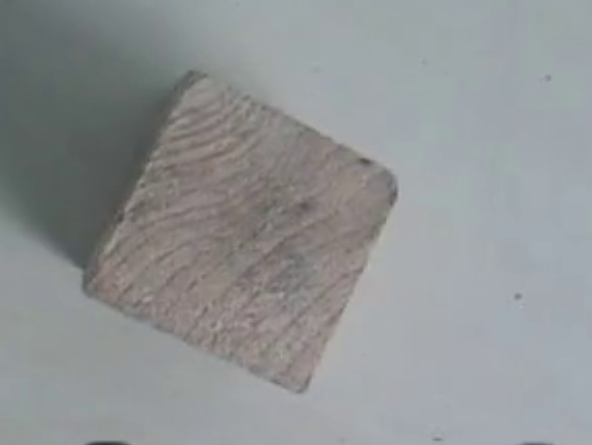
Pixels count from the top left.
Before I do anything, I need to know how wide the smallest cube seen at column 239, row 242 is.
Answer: 4.7 cm, roughly.
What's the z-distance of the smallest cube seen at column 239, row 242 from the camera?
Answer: That's 20.0 cm.
